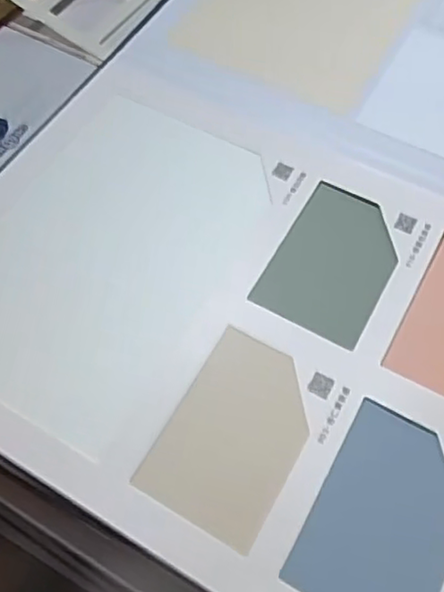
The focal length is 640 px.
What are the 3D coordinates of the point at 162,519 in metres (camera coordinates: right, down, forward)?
(-0.029, 0.110, 0.336)

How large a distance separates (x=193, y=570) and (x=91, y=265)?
0.18m

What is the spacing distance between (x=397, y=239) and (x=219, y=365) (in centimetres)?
13.6

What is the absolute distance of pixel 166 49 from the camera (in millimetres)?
479

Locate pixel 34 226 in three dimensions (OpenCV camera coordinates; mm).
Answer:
(-117, -45, 409)

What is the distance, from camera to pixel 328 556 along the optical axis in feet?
1.07

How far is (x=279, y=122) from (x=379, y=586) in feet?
0.97

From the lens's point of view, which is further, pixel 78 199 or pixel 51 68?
pixel 51 68

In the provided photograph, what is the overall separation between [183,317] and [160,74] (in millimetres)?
200

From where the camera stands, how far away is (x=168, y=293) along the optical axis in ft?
1.28

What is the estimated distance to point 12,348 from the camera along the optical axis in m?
0.38

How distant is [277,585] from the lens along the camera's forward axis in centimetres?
31.9

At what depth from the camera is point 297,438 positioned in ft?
1.15

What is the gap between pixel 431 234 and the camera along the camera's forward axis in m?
0.39

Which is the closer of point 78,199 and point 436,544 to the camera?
point 436,544

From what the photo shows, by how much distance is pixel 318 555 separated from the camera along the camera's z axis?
325 millimetres

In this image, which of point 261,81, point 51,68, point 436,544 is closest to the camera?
point 436,544

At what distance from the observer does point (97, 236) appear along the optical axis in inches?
15.97

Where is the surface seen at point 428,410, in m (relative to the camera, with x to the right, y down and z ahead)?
(0.112, 0.062, 0.348)

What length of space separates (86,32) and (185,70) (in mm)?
429

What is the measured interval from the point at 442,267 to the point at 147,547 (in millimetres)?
235

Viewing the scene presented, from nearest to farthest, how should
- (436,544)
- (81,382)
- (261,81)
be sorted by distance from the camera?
(436,544) < (81,382) < (261,81)

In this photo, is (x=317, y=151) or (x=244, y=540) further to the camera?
(x=317, y=151)
